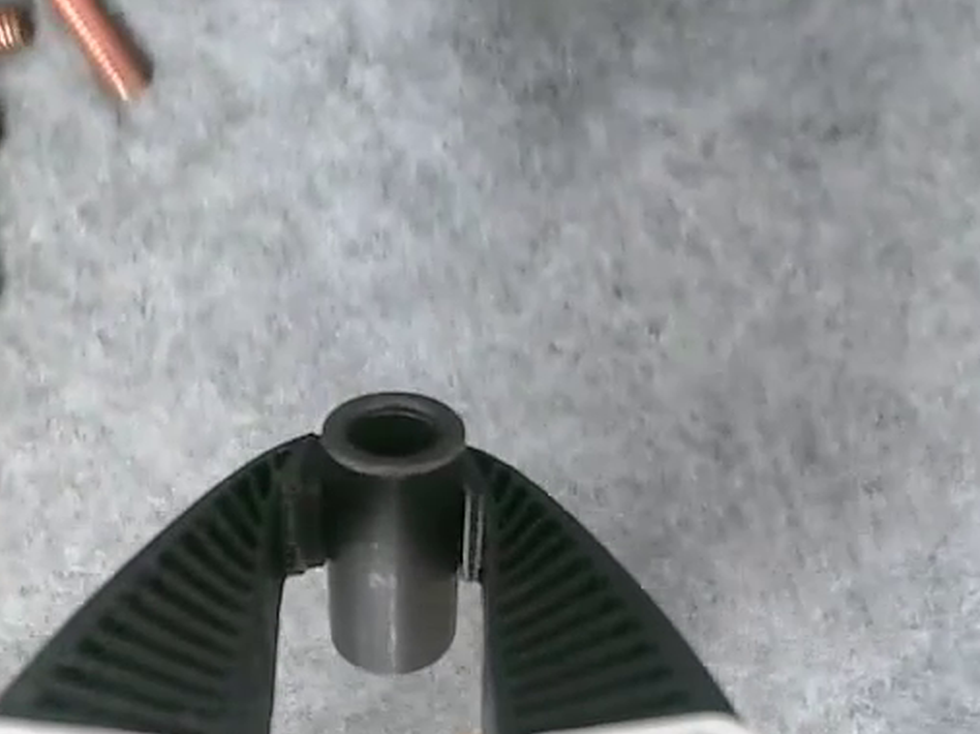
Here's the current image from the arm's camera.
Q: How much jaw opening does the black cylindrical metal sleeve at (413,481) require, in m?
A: 0.019
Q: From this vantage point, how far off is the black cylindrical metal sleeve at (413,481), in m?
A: 0.114
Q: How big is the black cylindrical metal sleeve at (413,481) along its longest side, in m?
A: 0.042
